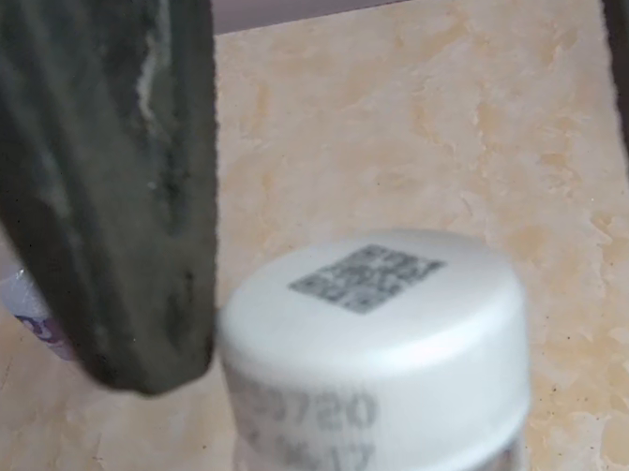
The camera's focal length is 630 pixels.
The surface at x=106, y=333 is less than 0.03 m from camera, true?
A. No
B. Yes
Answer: A
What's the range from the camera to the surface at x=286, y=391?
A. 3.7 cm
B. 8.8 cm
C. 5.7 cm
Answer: C
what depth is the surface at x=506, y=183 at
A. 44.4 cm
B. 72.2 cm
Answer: A
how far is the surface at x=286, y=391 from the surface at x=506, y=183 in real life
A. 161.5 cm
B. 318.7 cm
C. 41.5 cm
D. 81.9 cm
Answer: C
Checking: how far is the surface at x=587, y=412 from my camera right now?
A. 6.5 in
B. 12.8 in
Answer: B
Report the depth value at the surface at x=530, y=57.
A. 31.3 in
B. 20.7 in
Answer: B
